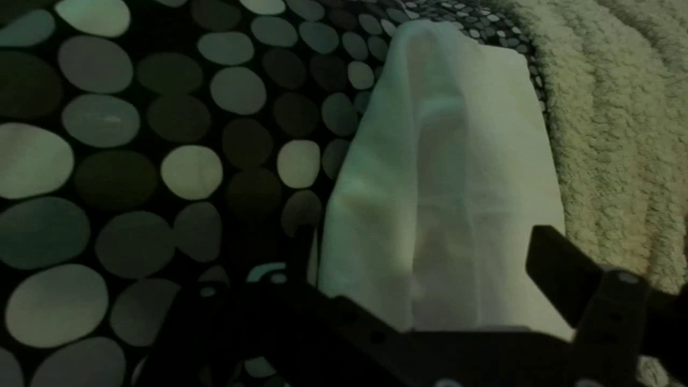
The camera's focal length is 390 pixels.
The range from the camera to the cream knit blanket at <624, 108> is 15 inches.
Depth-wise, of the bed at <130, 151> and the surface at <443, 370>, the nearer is the surface at <443, 370>.
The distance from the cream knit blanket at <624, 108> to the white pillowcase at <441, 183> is 10 inches.
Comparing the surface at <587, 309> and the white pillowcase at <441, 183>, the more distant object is the white pillowcase at <441, 183>.
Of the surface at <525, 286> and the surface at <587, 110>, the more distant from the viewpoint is the surface at <587, 110>.
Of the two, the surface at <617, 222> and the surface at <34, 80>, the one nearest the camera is the surface at <34, 80>.
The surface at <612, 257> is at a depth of 13 inches.
